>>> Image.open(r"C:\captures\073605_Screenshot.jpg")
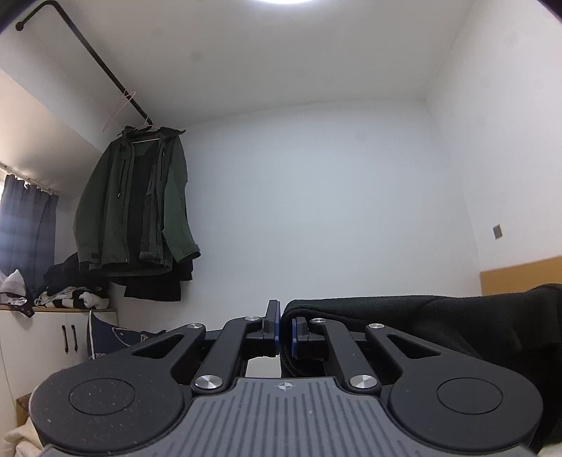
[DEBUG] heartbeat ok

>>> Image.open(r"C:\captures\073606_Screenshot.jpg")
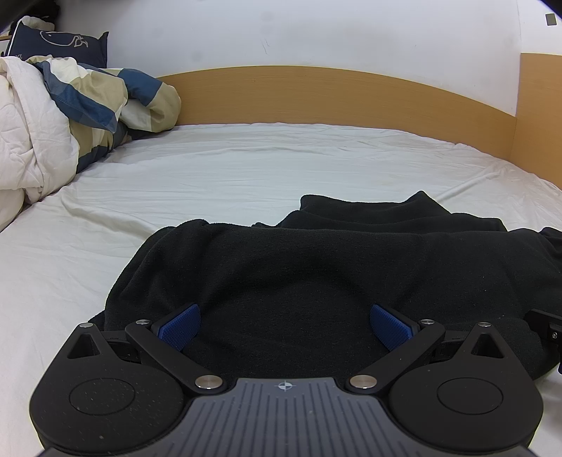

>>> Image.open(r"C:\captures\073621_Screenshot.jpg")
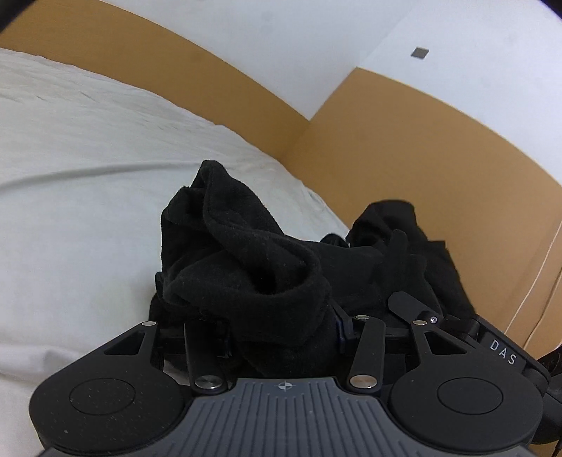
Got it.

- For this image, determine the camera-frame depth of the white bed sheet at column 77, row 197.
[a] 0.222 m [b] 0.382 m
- a
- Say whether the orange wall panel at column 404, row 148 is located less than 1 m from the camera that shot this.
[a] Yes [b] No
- a
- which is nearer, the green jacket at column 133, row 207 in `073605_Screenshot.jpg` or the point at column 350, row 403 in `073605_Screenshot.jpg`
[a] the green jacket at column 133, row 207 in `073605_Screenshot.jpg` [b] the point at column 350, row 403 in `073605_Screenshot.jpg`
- b
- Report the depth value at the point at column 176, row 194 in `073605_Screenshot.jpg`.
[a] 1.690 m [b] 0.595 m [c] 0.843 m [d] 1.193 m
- d
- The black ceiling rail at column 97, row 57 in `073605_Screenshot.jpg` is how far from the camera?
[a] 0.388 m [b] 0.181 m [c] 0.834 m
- c
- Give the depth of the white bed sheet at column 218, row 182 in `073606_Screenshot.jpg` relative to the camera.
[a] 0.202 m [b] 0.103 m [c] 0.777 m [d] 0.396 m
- d
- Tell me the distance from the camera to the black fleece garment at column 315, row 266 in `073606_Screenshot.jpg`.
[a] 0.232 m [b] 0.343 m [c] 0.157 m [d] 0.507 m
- c
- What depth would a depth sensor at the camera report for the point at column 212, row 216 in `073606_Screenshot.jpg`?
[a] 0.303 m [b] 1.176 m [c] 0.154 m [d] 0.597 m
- a
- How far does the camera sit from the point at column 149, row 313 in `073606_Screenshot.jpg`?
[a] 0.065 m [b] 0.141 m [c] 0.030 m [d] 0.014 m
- b
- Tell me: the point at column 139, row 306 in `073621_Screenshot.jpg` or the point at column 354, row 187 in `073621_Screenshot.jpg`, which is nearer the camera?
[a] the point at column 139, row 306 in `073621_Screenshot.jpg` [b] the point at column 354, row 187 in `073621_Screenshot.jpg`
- a
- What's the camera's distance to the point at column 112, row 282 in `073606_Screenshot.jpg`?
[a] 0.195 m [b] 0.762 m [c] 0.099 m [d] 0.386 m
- a
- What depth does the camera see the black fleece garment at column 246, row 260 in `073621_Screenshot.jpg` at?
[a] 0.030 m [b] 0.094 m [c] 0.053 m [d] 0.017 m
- b
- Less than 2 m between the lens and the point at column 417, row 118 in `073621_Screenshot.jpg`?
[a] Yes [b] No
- a
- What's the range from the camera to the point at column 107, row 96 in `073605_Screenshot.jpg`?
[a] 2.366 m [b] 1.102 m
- b
